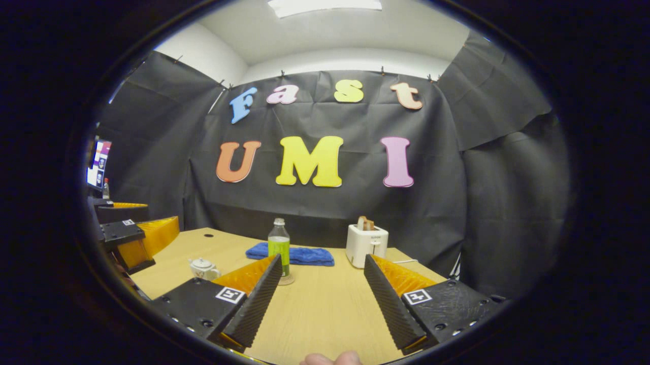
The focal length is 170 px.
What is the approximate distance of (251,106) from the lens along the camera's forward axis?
3.419ft

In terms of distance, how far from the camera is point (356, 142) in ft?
2.746

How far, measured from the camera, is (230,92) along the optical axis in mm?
1177

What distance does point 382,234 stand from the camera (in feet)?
1.659

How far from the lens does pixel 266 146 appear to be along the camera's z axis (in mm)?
914

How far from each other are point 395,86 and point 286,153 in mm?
935

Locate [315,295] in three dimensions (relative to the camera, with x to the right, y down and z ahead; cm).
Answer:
(-2.8, 31.5, 33.0)

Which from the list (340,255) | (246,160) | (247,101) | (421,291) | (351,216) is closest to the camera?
(421,291)

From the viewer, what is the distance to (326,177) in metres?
0.818

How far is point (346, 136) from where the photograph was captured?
85.6 cm

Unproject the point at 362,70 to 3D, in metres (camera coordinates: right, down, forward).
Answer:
(0.303, -1.100, 1.002)

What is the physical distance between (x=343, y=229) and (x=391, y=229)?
9.32 inches

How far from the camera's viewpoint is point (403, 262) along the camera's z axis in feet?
1.718

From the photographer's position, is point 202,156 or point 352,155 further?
point 202,156

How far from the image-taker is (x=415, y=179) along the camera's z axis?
730 millimetres

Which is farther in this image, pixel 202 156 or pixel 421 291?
pixel 202 156

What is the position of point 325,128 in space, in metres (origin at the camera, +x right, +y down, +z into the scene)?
(-0.004, -0.389, 0.892)

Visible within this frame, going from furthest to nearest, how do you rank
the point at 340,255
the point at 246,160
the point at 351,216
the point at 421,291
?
the point at 246,160, the point at 351,216, the point at 340,255, the point at 421,291

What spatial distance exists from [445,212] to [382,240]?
0.445 m

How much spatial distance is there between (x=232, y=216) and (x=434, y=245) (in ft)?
3.701

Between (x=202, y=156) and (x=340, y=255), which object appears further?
(x=202, y=156)

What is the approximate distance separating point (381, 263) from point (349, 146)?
0.789 meters

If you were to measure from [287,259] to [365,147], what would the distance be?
27.57 inches
